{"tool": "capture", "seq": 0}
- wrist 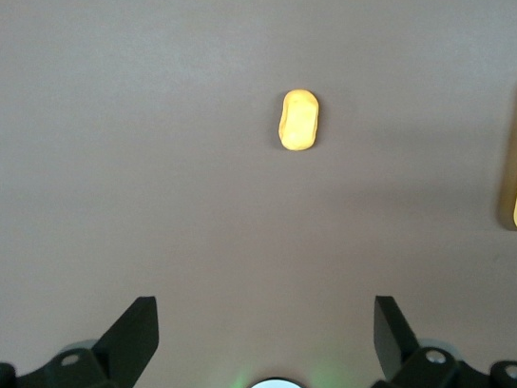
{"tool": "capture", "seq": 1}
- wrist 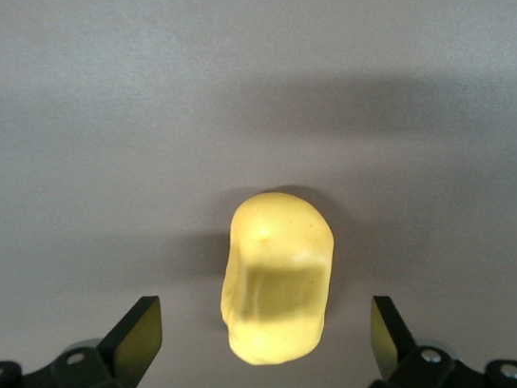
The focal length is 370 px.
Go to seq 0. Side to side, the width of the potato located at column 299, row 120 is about 0.057 metres.
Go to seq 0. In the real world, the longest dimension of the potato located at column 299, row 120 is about 0.091 metres.
